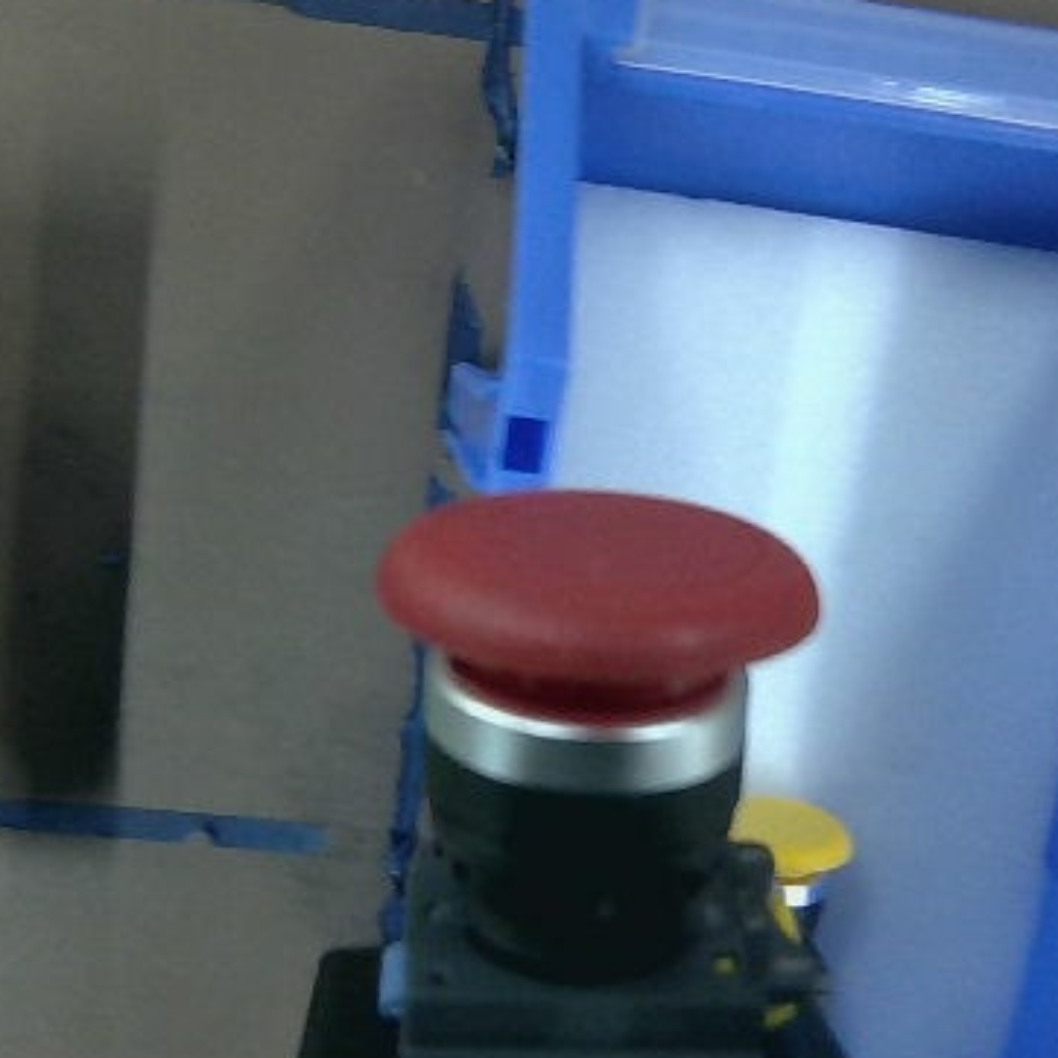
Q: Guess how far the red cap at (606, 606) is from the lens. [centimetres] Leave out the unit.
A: 12.3
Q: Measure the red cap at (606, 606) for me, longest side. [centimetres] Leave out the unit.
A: 4.2
